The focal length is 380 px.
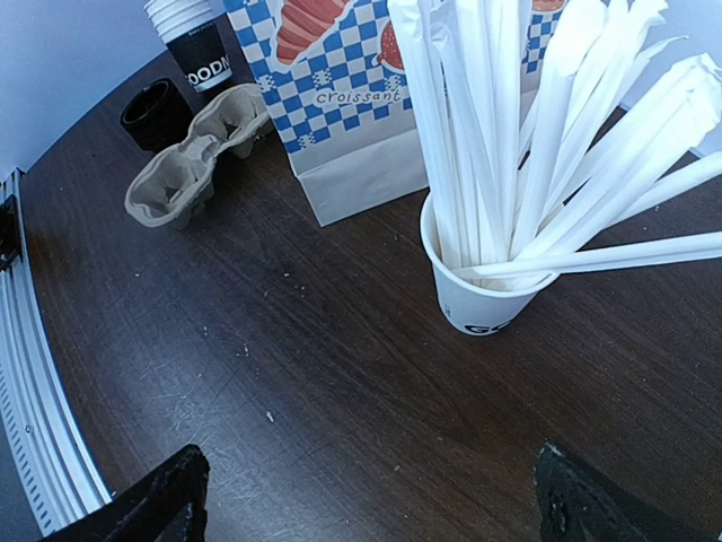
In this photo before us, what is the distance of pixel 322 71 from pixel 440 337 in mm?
209

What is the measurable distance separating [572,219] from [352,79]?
6.31 inches

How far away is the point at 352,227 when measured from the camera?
1.152 feet

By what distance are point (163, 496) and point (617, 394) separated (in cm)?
30.3

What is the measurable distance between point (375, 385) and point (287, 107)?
20.8cm

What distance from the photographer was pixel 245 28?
0.568 feet

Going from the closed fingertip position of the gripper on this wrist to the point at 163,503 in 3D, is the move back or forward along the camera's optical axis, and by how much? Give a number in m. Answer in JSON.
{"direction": "back", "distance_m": 0.025}

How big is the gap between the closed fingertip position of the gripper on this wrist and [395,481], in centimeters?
18.3

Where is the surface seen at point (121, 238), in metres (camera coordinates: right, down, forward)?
(-0.298, -0.036, 0.399)

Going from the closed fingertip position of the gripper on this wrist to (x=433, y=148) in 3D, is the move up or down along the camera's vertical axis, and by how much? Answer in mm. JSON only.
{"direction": "up", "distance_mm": 115}

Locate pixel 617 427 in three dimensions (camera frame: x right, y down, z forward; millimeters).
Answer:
(192, 121, 232)

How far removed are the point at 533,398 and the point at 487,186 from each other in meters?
0.170

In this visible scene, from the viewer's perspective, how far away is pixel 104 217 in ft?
1.391

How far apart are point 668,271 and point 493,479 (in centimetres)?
24.4

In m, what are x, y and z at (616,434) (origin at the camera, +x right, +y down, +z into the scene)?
(0.190, 0.126, 0.230)

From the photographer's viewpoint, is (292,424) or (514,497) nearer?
(514,497)

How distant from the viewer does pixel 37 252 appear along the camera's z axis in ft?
1.395

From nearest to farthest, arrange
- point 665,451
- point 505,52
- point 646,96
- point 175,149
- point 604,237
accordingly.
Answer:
point 646,96, point 505,52, point 665,451, point 604,237, point 175,149

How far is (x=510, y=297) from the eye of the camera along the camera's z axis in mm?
186

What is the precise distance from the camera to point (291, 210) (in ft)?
1.220

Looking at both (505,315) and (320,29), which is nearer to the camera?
(320,29)

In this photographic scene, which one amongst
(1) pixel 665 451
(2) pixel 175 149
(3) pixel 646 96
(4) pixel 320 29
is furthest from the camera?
(2) pixel 175 149

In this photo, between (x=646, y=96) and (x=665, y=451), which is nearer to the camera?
(x=646, y=96)

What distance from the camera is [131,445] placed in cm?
28.0

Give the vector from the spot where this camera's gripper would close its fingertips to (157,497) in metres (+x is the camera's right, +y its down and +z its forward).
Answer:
(-0.048, -0.004, -0.027)

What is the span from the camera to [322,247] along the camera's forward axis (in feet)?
1.133

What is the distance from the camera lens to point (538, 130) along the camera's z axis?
0.436ft
